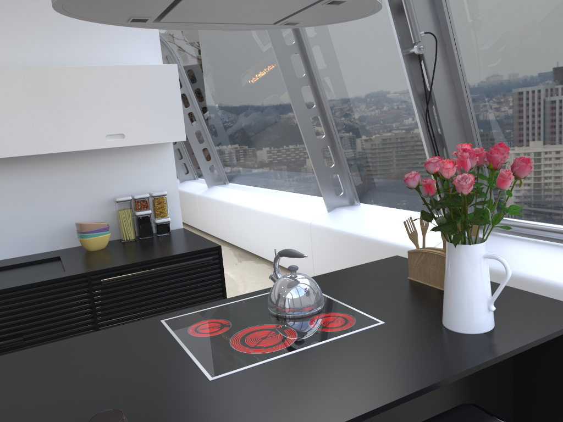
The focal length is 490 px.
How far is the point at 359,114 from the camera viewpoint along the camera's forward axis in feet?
13.6

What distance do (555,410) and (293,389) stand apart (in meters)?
1.13

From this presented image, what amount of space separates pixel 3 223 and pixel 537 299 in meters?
3.12

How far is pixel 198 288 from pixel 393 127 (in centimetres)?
200

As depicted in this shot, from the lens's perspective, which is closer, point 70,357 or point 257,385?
point 257,385

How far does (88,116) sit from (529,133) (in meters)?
2.68

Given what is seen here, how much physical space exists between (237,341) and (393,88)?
2648 mm

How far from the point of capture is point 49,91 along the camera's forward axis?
2944mm

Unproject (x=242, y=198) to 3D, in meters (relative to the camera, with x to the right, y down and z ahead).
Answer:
(-0.51, -0.17, 6.45)

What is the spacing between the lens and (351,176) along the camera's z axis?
4.69 metres

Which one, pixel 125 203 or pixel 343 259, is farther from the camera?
pixel 343 259

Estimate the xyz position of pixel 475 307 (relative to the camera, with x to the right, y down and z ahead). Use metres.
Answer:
(0.61, 0.30, 1.53)

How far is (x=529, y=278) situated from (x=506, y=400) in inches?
36.3

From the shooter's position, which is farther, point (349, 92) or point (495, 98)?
point (349, 92)

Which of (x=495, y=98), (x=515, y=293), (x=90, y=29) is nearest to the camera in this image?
(x=515, y=293)

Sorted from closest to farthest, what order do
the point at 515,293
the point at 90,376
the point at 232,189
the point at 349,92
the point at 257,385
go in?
the point at 257,385 < the point at 90,376 < the point at 515,293 < the point at 349,92 < the point at 232,189

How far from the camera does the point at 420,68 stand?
10.2 ft

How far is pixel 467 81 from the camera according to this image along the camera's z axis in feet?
10.1

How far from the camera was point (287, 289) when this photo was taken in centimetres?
183

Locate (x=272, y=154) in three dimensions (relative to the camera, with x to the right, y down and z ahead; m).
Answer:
(-0.11, -0.69, 5.98)

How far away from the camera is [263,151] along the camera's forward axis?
20.2ft

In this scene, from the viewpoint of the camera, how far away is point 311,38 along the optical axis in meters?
4.27

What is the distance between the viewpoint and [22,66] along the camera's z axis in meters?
3.16
